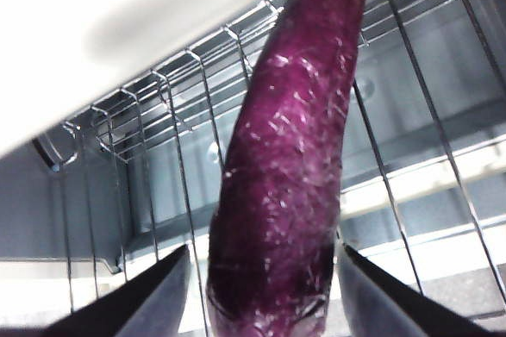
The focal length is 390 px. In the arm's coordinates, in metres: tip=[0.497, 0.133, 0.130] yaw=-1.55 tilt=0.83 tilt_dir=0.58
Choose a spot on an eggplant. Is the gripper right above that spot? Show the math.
Eggplant: at (282, 190)
Spot straight below the gripper: (266, 253)
Error right in the picture ≈ 0.020 m
Error up in the picture ≈ 0.014 m
Picture right, in the arm's axes = (cos(yaw), sin(yaw)) = (cos(-1.55), sin(-1.55)) = (0.021, -1.000)
Picture up, in the arm's axes = (-sin(yaw), cos(yaw)) = (1.000, 0.021)
Move = error right × picture right + error up × picture up = 0.020 × (0.021, -1.000) + 0.014 × (1.000, 0.021) = (0.014, -0.020) m
New position = tip + move = (0.497, 0.133) + (0.014, -0.020) = (0.511, 0.113) m
Distance to move = √(0.014² + (-0.020)²) = 0.024 m
Lined up (within 0.02 m)? 0.024 ≥ 0.02, so no
